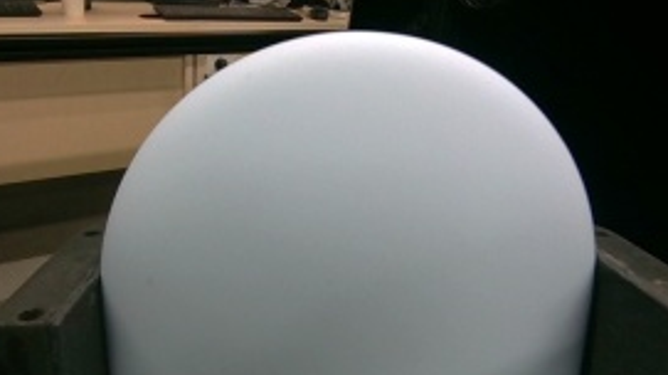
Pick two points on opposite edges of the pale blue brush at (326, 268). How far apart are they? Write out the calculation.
Real span: about 7.3 cm
Edge pixels: (102, 268), (592, 268)
Apparent span = 592 - 102 = 490 px
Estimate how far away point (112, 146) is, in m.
1.598
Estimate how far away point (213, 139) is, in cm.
7.3
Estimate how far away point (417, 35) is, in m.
1.316
